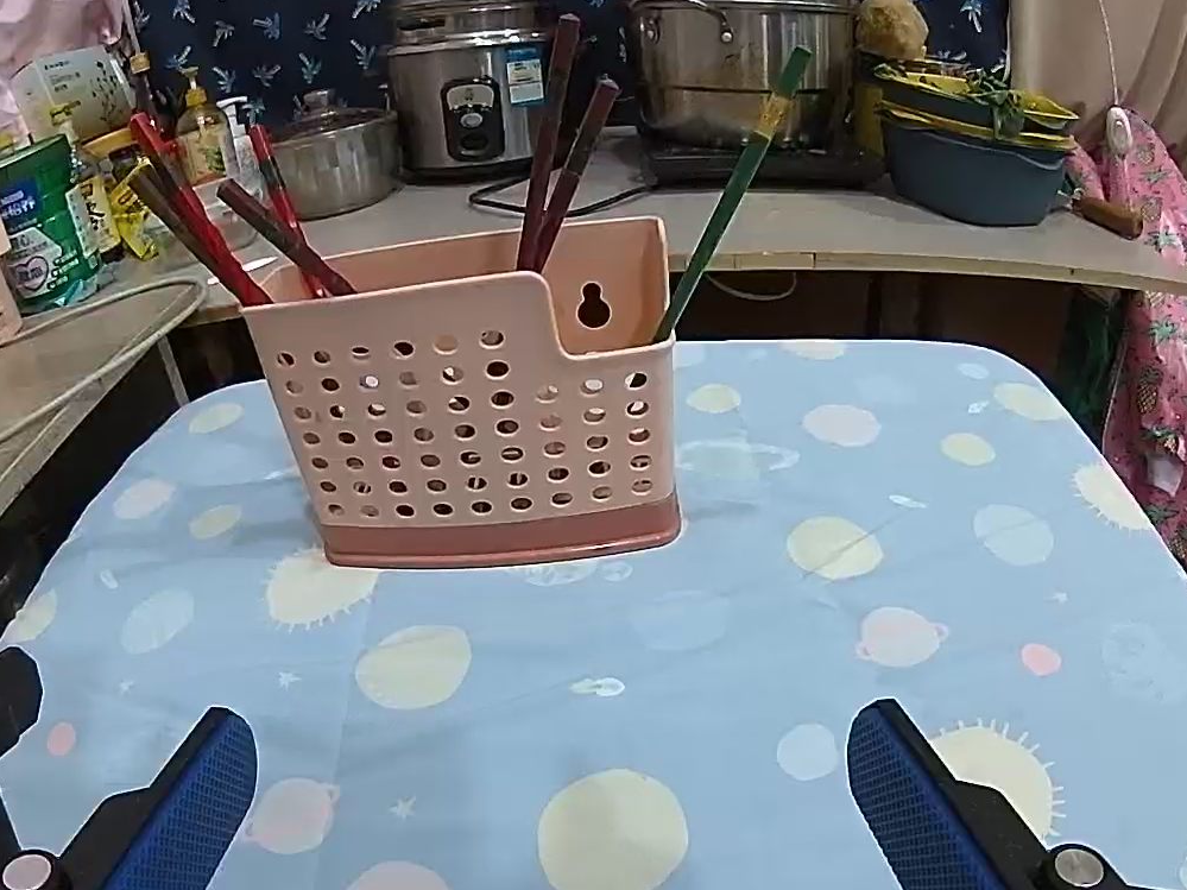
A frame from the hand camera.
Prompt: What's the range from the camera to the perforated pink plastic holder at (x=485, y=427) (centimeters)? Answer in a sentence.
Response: Looking through the camera, the perforated pink plastic holder at (x=485, y=427) is about 31.7 cm away.

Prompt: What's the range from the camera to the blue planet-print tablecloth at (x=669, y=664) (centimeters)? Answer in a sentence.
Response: Looking through the camera, the blue planet-print tablecloth at (x=669, y=664) is about 29.8 cm away.

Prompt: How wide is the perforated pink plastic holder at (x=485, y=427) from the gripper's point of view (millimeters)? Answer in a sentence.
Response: In reality, the perforated pink plastic holder at (x=485, y=427) is 177 mm wide.

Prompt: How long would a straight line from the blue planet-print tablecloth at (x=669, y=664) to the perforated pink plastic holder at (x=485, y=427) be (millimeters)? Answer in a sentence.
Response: Between the blue planet-print tablecloth at (x=669, y=664) and the perforated pink plastic holder at (x=485, y=427), the distance is 128 mm.

